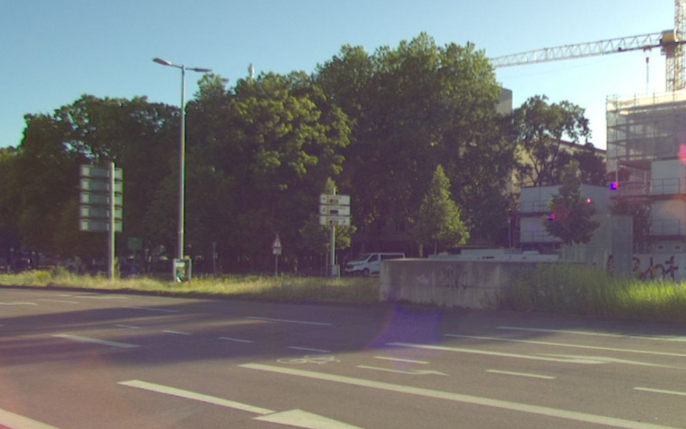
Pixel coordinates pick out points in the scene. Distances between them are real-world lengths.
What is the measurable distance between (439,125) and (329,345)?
69.0 metres

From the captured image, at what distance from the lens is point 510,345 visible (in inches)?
438

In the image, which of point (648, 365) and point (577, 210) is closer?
point (648, 365)

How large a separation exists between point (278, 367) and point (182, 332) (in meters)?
5.75

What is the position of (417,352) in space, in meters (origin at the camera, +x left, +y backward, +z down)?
(-1.10, -10.74, 1.94)

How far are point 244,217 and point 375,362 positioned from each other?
53416 millimetres

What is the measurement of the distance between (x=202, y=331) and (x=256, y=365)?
4.93 meters

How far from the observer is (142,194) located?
82.8 m

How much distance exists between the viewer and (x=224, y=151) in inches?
2512

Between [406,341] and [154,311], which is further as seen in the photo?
[154,311]

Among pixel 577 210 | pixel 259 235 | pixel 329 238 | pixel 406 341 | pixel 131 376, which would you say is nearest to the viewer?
pixel 131 376

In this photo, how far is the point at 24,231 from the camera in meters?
83.2

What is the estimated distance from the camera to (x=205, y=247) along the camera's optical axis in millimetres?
70011

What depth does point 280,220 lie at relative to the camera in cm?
6602

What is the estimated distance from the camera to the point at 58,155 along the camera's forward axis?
86.6 metres

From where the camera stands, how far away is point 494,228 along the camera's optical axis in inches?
3064

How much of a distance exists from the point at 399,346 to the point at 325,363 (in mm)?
1698

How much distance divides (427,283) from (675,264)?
3679 centimetres

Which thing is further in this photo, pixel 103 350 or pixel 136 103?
pixel 136 103

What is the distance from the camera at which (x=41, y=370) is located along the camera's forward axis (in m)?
10.5

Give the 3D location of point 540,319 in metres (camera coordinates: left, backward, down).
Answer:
(-4.02, -14.77, 2.07)

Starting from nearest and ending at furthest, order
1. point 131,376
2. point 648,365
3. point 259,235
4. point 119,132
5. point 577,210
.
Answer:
point 648,365
point 131,376
point 577,210
point 259,235
point 119,132

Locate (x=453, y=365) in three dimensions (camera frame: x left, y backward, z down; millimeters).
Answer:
(-1435, -9532, 1897)
